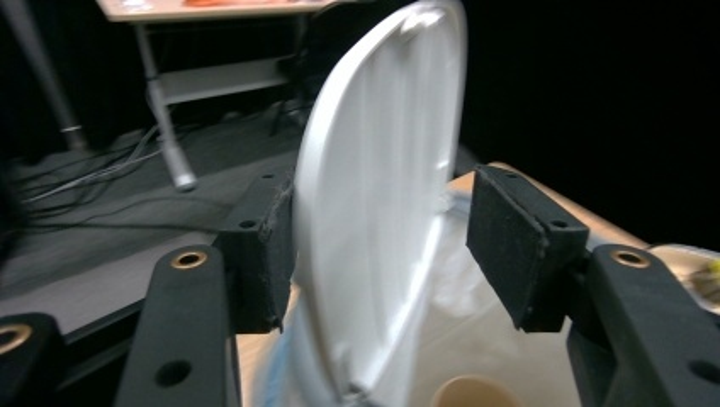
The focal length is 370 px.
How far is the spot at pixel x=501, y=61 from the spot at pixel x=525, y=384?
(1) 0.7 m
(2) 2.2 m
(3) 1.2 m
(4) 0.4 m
(3) 1.2 m
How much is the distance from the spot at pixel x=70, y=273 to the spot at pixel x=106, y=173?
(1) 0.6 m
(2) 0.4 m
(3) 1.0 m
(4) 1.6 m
(1) 0.6 m
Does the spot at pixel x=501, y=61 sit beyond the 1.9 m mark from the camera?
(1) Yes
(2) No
(2) No
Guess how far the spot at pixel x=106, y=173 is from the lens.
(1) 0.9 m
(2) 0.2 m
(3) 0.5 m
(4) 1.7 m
(4) 1.7 m
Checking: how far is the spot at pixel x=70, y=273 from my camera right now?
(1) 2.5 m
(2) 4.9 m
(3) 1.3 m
(3) 1.3 m
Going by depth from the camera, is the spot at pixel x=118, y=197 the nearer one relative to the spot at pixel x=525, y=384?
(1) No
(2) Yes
(1) No
